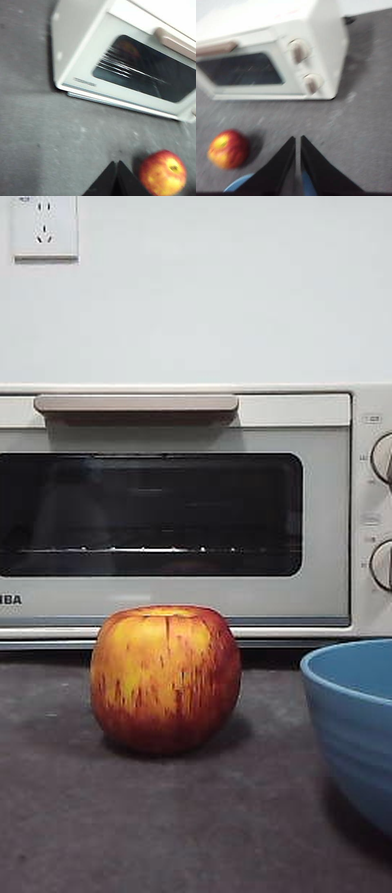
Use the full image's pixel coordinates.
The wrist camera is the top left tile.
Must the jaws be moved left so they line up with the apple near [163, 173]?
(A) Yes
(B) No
B
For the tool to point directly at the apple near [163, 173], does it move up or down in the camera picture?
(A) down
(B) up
A
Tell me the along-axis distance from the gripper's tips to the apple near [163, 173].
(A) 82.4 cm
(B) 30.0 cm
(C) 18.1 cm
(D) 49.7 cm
C
